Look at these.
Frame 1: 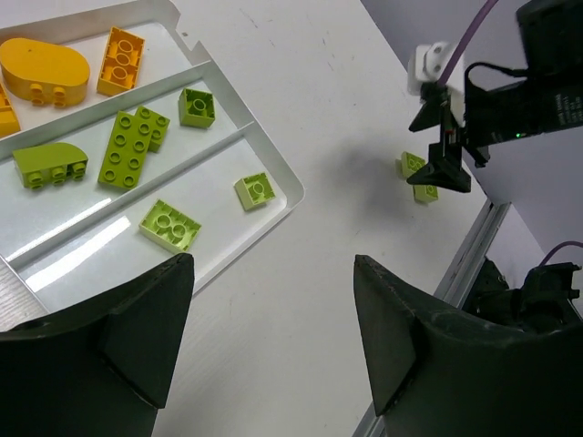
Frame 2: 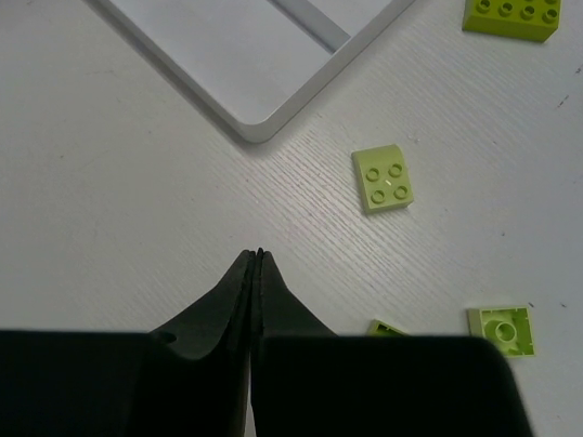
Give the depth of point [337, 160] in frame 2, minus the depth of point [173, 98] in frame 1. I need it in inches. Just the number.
-2.6

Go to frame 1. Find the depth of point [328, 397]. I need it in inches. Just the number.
15.5

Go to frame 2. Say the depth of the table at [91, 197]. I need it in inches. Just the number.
12.5

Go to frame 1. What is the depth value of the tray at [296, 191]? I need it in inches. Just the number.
16.3

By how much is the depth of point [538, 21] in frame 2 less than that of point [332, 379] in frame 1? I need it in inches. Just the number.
3.3

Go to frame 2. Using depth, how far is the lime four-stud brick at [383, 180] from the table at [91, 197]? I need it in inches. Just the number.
8.6

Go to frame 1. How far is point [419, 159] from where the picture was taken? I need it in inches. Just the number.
22.5

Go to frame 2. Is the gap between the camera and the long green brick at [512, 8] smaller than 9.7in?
nope

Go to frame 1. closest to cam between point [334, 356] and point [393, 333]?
point [393, 333]

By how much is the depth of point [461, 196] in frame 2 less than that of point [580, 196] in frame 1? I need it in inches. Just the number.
14.0

